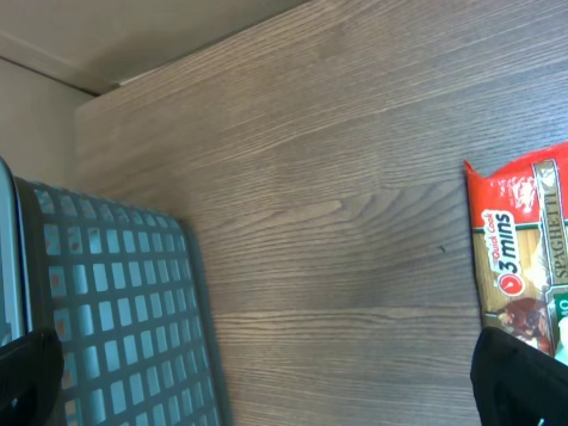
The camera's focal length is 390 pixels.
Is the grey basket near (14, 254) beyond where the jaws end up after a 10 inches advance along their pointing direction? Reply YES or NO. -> NO.
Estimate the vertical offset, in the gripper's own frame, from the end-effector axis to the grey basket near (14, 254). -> Down: 3.2 inches.
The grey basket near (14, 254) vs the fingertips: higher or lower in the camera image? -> Higher.
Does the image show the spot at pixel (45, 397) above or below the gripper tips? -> Below.
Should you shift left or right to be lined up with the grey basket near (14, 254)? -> Left.
